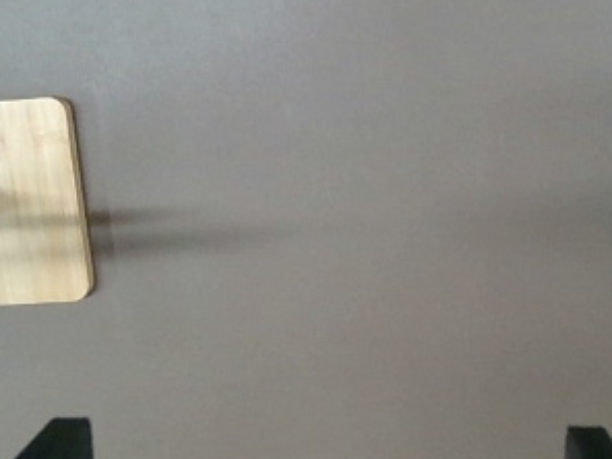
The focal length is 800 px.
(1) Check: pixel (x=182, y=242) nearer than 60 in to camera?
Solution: Yes.
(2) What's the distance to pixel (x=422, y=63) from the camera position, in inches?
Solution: 23.1
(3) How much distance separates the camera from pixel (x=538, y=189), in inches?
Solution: 23.6
